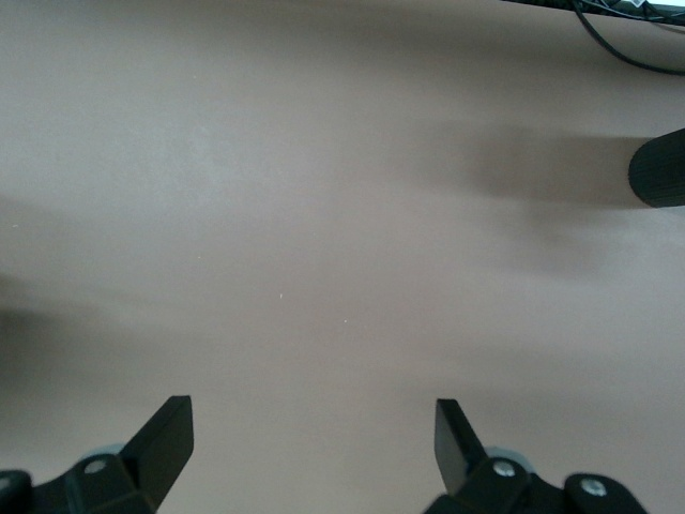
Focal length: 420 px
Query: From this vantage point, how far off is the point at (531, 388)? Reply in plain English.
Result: Seen from the camera, the point at (531, 388) lies at a depth of 23.2 inches.
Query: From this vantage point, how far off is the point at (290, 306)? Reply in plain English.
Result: Seen from the camera, the point at (290, 306) lies at a depth of 23.4 inches.
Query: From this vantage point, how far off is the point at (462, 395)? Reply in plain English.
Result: Seen from the camera, the point at (462, 395) lies at a depth of 23.4 inches.
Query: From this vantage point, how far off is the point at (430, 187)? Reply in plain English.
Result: Seen from the camera, the point at (430, 187) lies at a depth of 22.7 inches.
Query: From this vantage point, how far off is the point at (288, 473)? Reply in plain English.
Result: Seen from the camera, the point at (288, 473) lies at a depth of 24.1 inches.
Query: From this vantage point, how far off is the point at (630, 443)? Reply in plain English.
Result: Seen from the camera, the point at (630, 443) lies at a depth of 23.1 inches.
